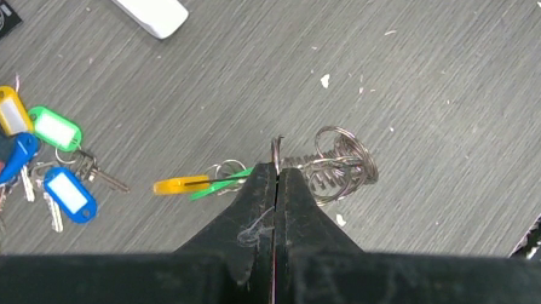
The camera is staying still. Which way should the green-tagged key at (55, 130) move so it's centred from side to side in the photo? Right
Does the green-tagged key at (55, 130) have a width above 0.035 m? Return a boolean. False
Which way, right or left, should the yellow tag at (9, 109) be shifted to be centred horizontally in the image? Right
